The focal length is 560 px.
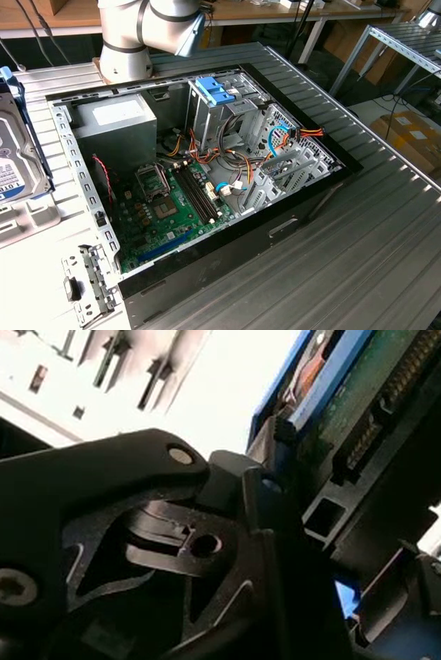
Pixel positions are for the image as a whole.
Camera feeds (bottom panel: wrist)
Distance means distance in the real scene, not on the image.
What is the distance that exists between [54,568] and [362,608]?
3.11 inches

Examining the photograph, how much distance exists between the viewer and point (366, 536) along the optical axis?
13.1 cm

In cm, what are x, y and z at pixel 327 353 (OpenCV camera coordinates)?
(3.4, -4.4, 17.4)

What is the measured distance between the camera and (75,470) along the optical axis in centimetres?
9.6

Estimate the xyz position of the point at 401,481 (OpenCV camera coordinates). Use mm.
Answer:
(41, -3, 124)

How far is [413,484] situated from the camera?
0.408 feet

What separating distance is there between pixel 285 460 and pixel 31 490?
3.06 inches

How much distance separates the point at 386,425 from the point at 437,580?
0.122ft

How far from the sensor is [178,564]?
0.113 metres

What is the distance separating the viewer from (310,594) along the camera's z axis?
9.0 cm

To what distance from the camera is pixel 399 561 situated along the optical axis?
131 mm

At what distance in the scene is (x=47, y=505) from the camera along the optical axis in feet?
0.284

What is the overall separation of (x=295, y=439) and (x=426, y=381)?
0.051m

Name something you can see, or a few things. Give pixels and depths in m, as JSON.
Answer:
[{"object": "disk", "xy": [426, 347], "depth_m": 0.116}]

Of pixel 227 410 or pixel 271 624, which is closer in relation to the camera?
pixel 271 624

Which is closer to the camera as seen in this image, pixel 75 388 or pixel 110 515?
pixel 110 515

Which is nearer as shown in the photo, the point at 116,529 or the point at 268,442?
the point at 116,529

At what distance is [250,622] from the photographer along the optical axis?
0.087 m
